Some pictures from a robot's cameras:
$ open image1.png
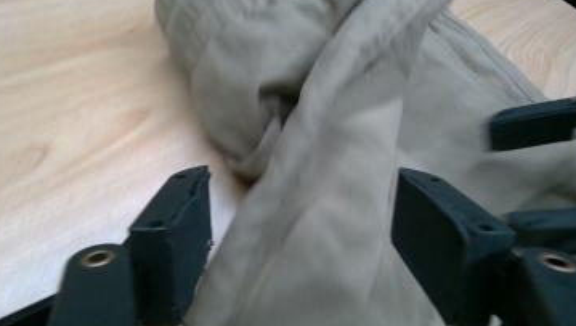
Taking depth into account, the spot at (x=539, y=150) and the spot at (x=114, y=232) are 0.24 meters apart.
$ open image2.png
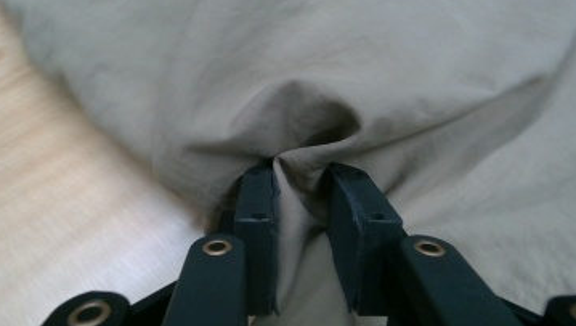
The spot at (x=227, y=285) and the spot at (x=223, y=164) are 0.04 meters apart.
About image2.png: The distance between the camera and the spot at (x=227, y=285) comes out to 0.06 meters.
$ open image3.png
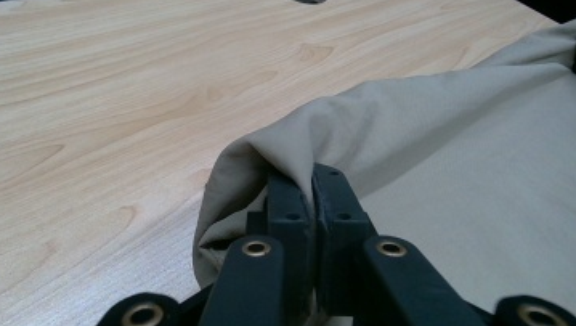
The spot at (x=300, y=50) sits 0.31 meters from the camera.
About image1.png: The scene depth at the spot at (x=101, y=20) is 0.21 meters.
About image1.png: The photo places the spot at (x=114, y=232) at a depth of 0.14 meters.
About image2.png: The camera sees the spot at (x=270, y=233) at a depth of 0.08 meters.
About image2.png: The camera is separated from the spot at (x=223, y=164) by 0.09 meters.
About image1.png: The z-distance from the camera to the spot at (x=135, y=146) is 0.17 meters.
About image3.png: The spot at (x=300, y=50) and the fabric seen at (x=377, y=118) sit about 0.21 meters from each other.
